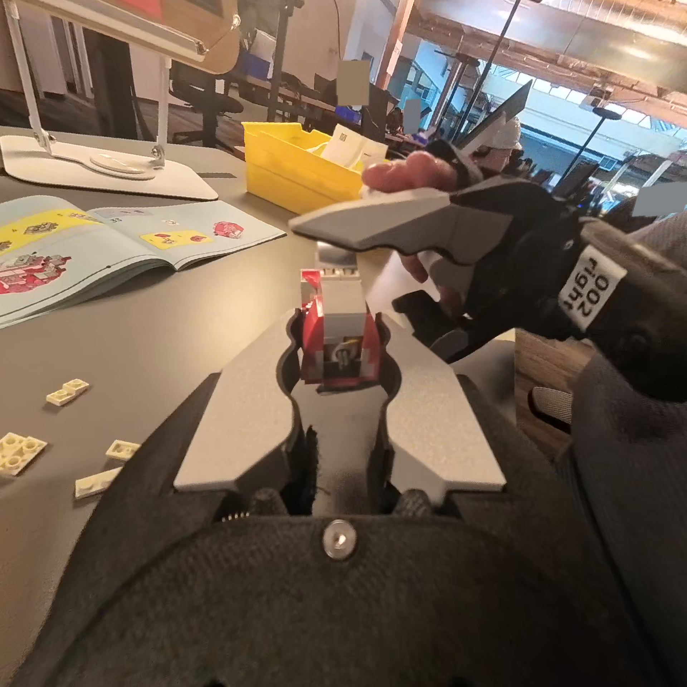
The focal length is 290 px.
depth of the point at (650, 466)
170 millimeters
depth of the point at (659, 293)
122 millimeters
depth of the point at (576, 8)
3776 millimeters
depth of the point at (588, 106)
4759 millimeters
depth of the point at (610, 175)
4922 millimeters
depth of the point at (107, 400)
168 millimeters
